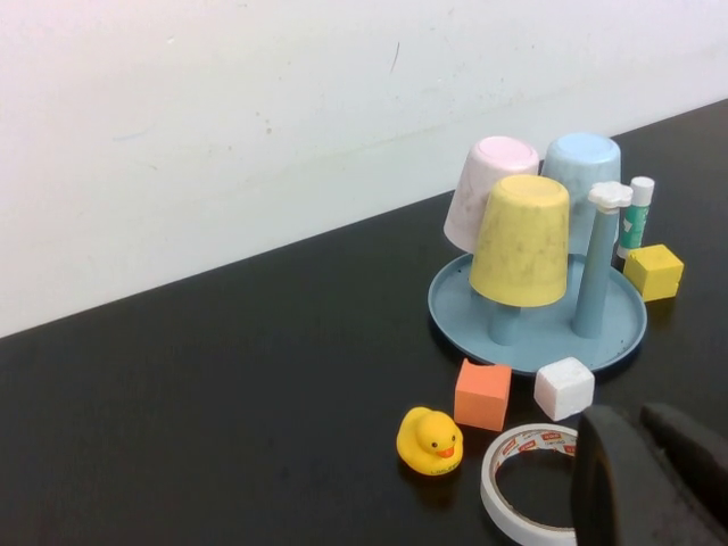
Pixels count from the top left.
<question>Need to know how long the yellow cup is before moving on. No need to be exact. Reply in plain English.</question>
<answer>Roughly 10 cm.</answer>
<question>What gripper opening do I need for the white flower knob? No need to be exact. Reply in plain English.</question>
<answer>Maybe 3 cm.</answer>
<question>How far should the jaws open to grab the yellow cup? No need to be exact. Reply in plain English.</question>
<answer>About 7 cm.</answer>
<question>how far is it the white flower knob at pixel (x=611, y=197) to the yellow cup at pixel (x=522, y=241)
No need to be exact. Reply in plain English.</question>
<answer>I'd say 8 cm.</answer>
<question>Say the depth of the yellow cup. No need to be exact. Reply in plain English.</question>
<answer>The yellow cup sits about 52 cm away.</answer>
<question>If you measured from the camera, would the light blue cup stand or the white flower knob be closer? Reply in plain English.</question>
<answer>The white flower knob is closest.</answer>
